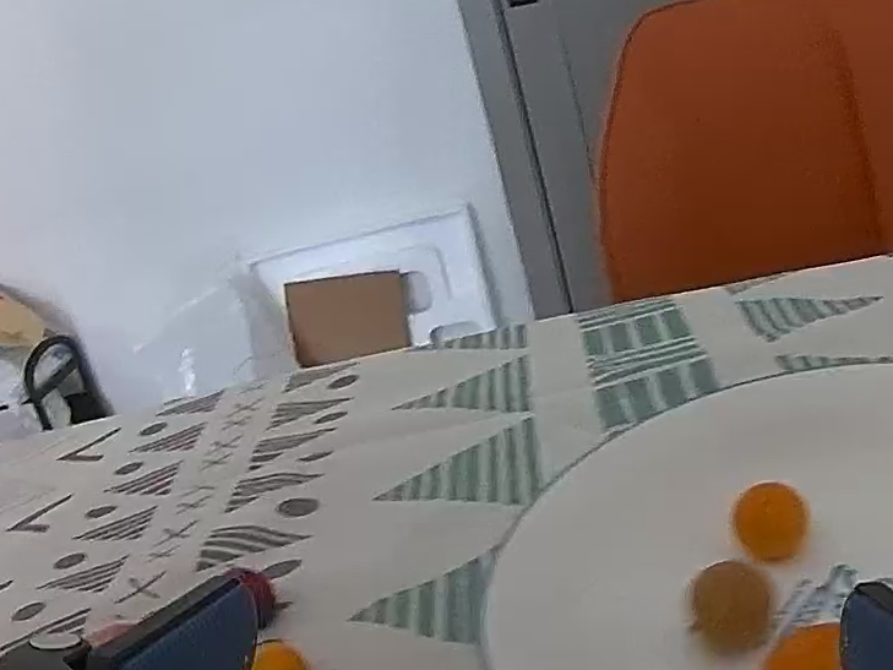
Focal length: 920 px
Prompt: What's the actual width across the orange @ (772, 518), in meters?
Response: It measures about 0.024 m.

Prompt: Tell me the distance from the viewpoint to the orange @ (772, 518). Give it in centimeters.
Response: 27.5 cm.

